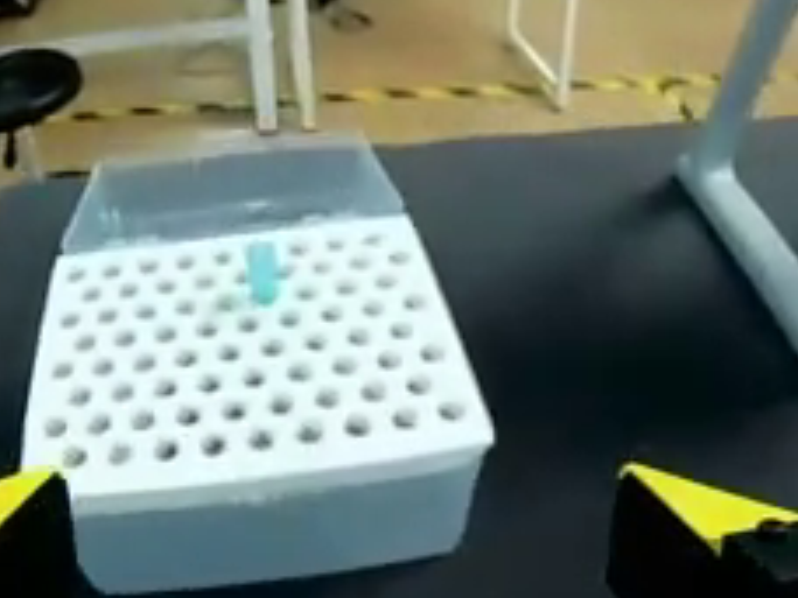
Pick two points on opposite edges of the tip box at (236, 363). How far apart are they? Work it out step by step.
Actual size ≈ 13.1 cm
Opposite edges: (28, 389), (459, 336)
Size in the image = √((459 − 28)² + (389 − 336)²) = 434 px
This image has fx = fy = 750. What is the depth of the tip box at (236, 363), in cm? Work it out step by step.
Distance from the camera = focal length × actual size ÷ size in the image = 750 × 13.1 ÷ 434 = 22.6 cm
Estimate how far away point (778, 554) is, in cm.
6.3
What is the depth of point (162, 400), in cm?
20.0
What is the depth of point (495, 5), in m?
2.664
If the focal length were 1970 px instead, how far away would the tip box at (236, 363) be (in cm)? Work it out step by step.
Distance from the camera = focal length × actual size ÷ size in the image = 1970 × 13.1 ÷ 434 = 59.5 cm
